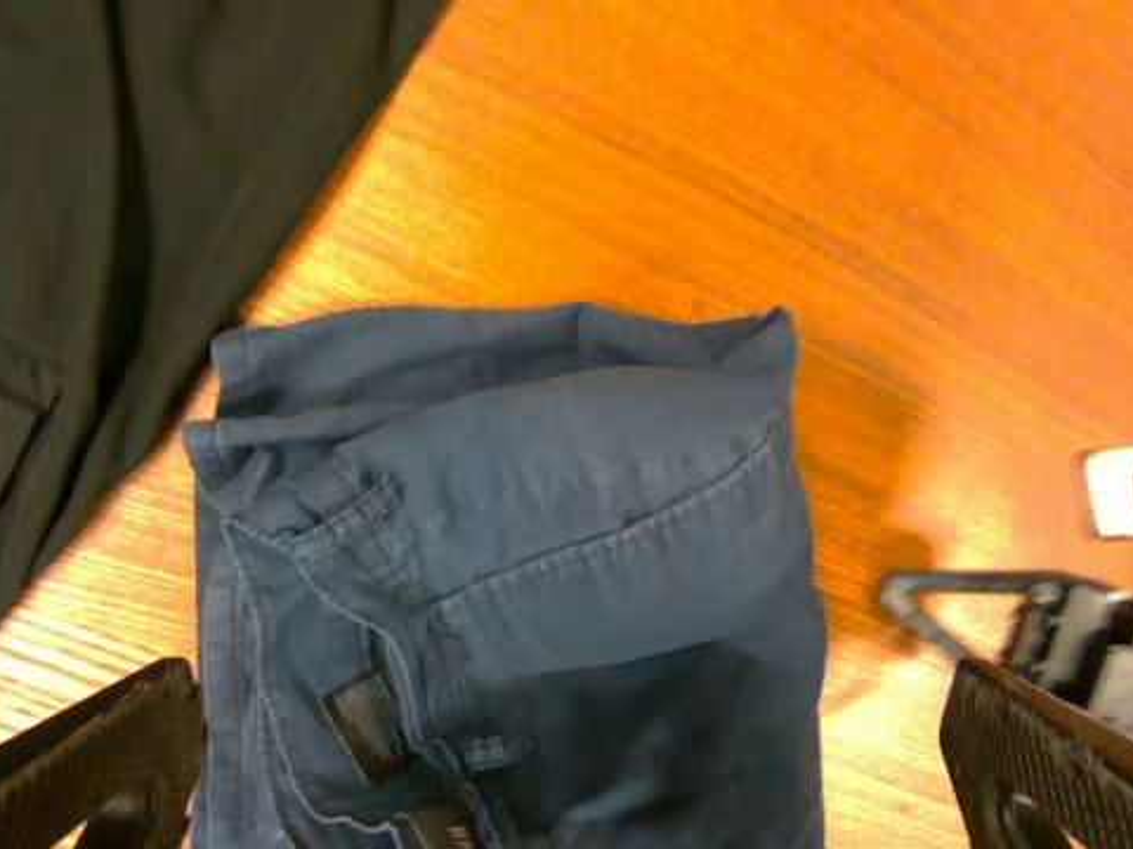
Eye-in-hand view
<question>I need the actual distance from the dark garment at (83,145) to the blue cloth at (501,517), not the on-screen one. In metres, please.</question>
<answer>0.196</answer>
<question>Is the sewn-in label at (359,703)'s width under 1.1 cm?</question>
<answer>no</answer>
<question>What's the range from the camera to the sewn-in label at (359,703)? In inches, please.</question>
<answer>11.5</answer>
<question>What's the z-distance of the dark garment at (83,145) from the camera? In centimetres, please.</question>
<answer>26.1</answer>
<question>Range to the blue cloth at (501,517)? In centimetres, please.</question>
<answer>29.9</answer>
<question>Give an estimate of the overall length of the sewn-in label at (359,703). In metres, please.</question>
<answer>0.039</answer>
